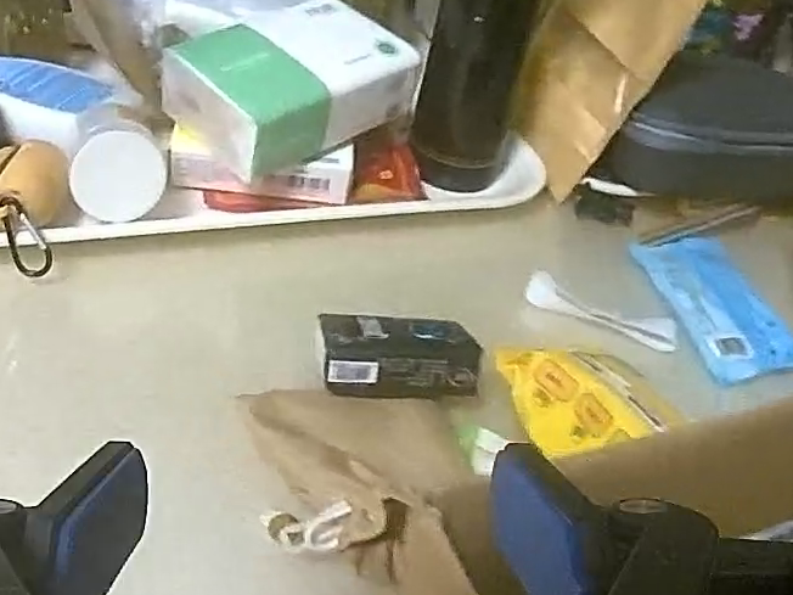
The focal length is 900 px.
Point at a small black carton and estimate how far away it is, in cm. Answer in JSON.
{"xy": [372, 358], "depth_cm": 39.5}
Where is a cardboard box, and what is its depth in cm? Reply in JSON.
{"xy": [791, 452], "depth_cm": 21.0}
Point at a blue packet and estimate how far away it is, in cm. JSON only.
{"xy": [730, 325], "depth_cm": 48.6}
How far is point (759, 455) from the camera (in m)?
0.20
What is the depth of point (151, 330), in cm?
43.9
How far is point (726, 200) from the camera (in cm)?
58.4
